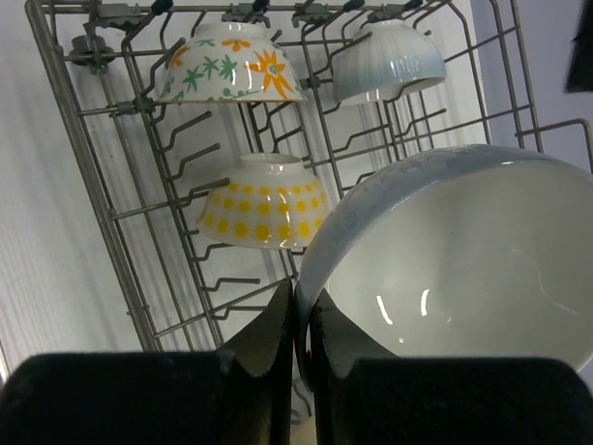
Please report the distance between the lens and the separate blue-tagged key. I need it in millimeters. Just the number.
separate blue-tagged key not found
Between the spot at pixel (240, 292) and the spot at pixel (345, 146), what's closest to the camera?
spot at pixel (240, 292)
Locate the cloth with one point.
no cloth in view
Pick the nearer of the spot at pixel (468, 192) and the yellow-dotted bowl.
spot at pixel (468, 192)
